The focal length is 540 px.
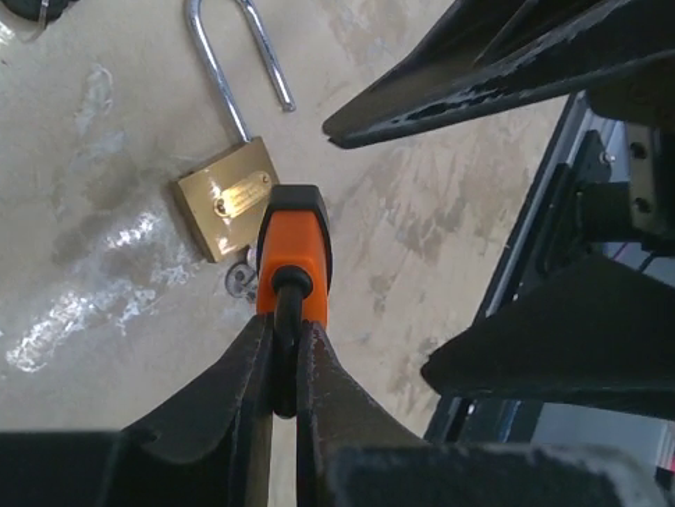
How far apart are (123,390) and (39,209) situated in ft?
0.295

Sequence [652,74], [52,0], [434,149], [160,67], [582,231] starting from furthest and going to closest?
[582,231]
[434,149]
[160,67]
[52,0]
[652,74]

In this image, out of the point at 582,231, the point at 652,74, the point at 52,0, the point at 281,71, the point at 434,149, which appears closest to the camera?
the point at 652,74

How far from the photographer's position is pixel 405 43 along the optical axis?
38.5 centimetres

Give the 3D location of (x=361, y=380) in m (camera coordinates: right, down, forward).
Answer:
(0.015, 0.085, 0.366)

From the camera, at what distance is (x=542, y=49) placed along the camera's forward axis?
0.339 feet

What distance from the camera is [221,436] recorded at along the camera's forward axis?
6.9cm

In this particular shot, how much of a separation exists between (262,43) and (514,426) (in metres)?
0.402

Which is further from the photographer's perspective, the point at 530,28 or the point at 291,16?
the point at 291,16

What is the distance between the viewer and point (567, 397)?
15.2 centimetres

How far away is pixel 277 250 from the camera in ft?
0.483

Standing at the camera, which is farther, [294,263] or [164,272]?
[164,272]

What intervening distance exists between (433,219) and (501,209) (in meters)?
0.106

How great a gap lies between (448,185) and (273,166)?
0.616 feet

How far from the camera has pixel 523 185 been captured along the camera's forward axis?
521 mm

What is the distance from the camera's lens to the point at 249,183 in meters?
0.275

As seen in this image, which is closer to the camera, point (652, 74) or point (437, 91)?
point (437, 91)

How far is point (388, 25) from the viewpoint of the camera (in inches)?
14.64

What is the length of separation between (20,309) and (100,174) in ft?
0.217

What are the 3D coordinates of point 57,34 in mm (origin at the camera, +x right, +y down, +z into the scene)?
(-118, -92, 219)

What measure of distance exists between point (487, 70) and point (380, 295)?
27.6cm

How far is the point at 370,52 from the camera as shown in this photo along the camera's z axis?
36.0cm

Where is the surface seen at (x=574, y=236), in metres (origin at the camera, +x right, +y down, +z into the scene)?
(0.244, -0.018, 0.569)
